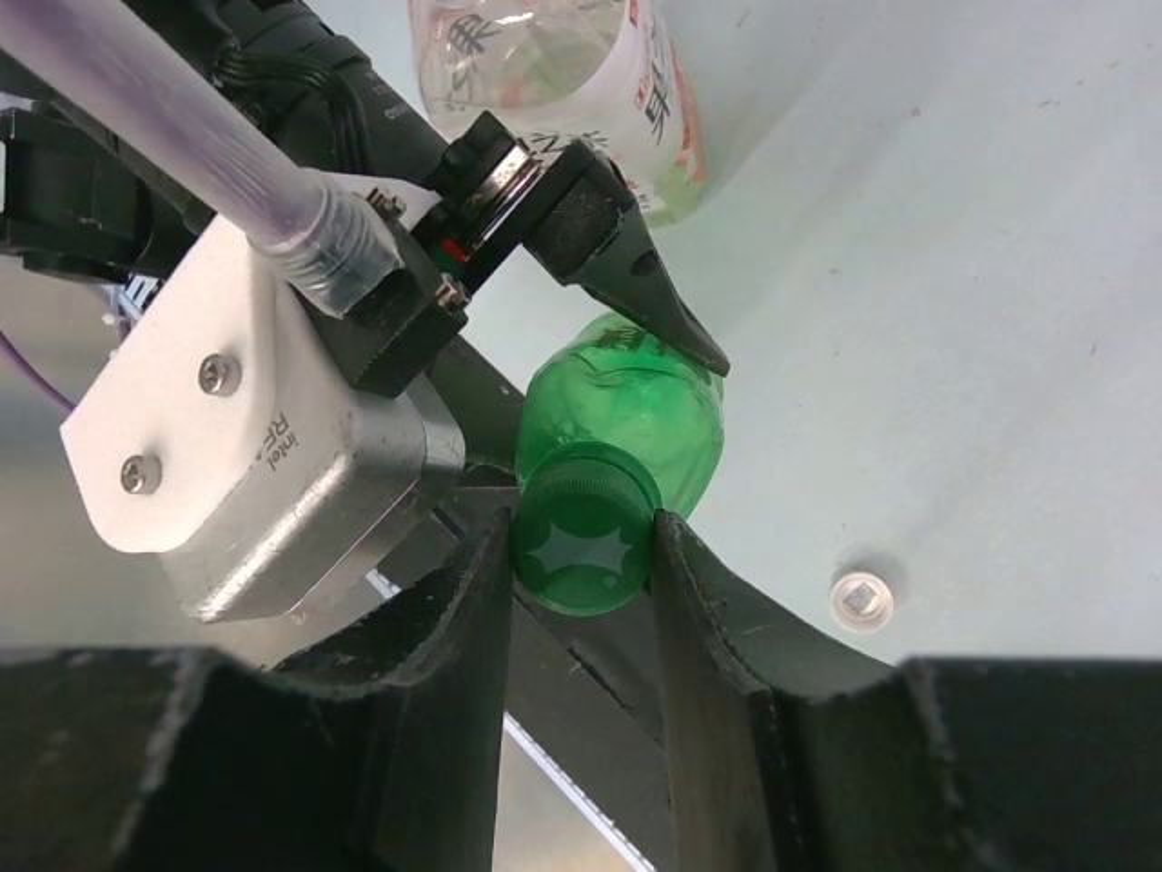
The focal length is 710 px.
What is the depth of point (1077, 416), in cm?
33.6
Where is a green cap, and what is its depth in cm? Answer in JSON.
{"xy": [585, 531], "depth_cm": 13.5}
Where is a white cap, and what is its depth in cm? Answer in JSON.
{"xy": [863, 596], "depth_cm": 36.9}
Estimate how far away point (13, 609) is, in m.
0.575
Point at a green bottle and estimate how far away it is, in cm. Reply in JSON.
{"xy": [627, 409], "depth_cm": 18.8}
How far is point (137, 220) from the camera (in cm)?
40.2
